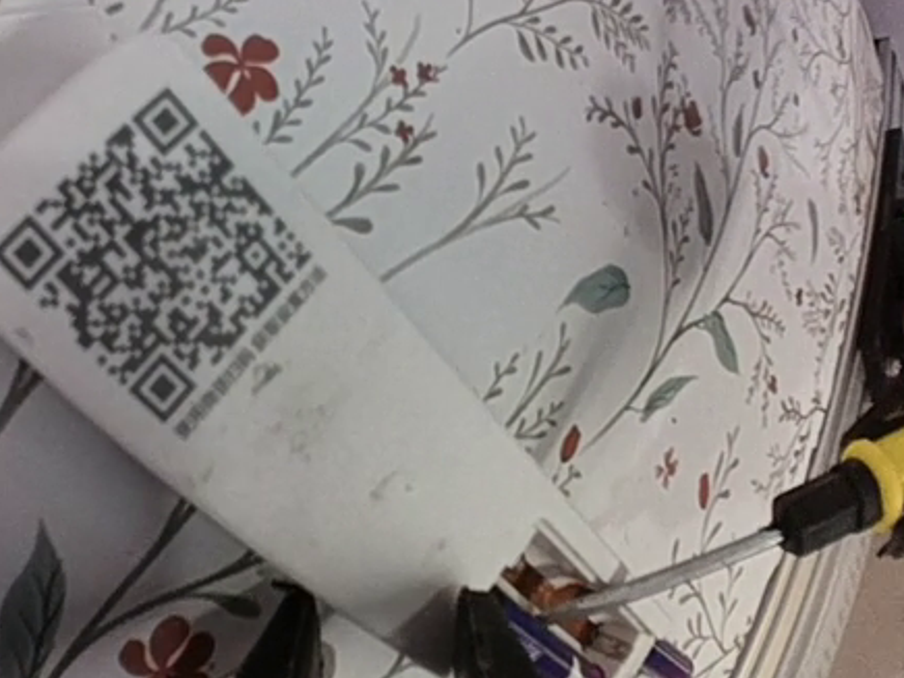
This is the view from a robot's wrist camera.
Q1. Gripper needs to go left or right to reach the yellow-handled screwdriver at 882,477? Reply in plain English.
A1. Relative to the gripper, the yellow-handled screwdriver at 882,477 is on the right.

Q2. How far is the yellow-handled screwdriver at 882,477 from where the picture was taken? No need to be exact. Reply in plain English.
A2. The distance between the camera and the yellow-handled screwdriver at 882,477 comes out to 10 centimeters.

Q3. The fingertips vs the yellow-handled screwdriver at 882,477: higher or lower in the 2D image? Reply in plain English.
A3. In the 2D image, the fingertips appear lower than the yellow-handled screwdriver at 882,477.

